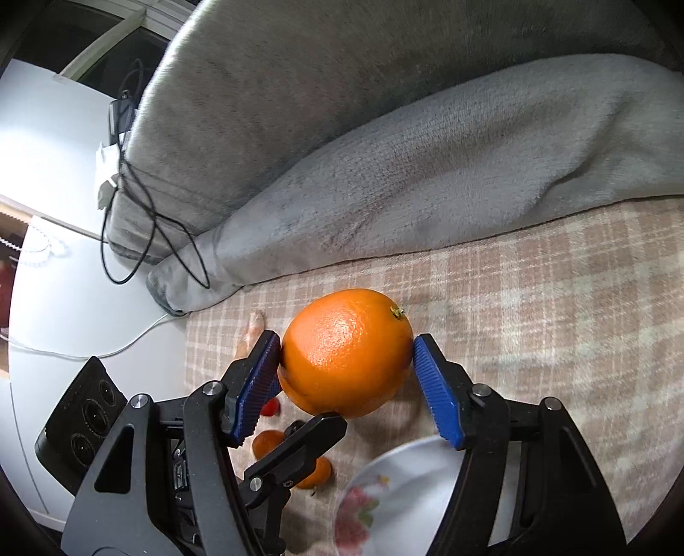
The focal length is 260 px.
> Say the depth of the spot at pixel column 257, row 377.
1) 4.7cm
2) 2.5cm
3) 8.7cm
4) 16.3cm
3
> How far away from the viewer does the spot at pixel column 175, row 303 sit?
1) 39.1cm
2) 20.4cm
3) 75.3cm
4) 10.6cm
1
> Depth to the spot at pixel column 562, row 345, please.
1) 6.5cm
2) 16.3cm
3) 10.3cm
3
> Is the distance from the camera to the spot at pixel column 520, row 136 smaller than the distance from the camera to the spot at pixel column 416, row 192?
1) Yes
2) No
1
